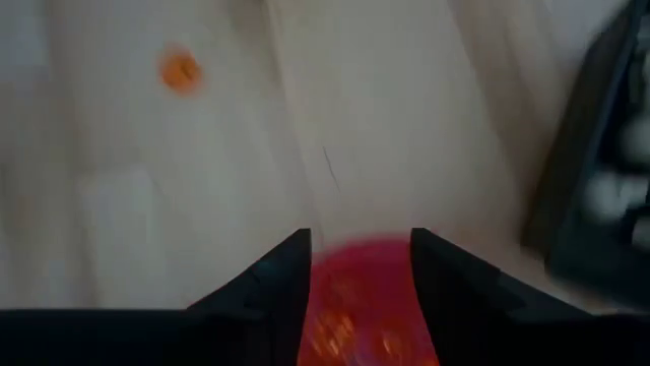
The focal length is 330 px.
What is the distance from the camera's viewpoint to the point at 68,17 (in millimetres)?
208

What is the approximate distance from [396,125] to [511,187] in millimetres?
73

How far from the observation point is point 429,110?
193 mm

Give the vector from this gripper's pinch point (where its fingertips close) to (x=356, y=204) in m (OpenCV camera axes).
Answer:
(0.007, -0.008, 0.079)

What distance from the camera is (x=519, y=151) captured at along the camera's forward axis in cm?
18.8

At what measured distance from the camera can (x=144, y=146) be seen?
7.74 inches

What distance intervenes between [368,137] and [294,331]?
133 mm

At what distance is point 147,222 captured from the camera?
7.53 inches

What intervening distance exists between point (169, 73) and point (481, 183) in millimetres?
196

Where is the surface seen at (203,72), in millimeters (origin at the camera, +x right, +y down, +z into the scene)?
(-75, -69, 201)

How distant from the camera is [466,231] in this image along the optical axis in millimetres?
184

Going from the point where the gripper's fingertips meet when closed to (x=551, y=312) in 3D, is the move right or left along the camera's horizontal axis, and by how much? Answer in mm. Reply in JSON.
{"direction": "right", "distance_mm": 27}

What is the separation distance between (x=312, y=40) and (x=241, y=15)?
0.048 meters

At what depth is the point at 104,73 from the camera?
0.203 m

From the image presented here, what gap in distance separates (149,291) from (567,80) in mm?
270

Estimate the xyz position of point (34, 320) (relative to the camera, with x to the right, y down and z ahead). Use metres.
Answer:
(-0.032, 0.015, 0.036)

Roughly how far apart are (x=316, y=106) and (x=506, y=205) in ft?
0.401

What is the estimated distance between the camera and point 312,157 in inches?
7.57

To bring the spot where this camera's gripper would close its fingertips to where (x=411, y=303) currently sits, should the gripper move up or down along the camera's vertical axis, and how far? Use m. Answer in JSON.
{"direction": "down", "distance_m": 0.043}

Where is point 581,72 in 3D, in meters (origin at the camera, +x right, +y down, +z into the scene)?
(0.145, -0.064, 0.187)

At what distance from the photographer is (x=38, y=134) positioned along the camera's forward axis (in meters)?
0.200

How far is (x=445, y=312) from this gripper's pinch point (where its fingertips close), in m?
0.037
